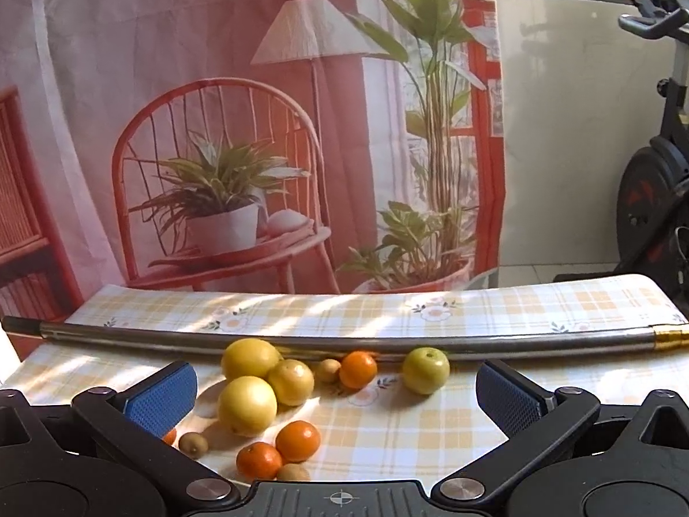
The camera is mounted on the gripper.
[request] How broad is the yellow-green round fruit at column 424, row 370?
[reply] Something like 0.045 m.
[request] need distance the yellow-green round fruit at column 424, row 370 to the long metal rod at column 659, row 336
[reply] Roughly 0.269 m in a straight line.
